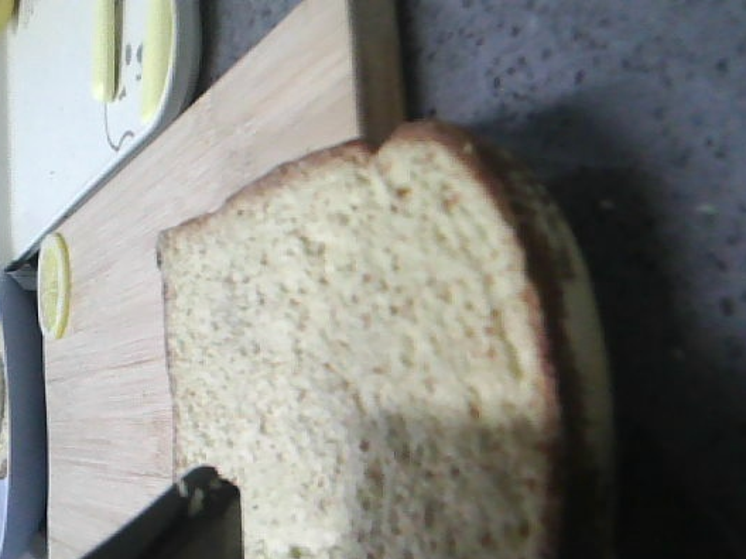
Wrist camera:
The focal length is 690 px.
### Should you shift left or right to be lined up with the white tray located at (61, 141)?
Left

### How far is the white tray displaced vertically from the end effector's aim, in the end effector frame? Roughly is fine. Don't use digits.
Two centimetres up

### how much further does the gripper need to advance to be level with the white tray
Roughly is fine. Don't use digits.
Thirty-five centimetres

